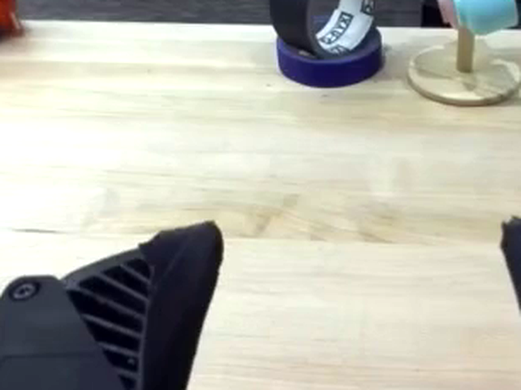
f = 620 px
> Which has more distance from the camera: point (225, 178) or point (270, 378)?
point (225, 178)
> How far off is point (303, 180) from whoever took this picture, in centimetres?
45.1 cm
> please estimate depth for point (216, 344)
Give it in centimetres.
35.2 cm
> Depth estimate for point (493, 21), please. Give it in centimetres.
44.3 cm
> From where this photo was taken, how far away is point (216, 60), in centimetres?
60.1 cm
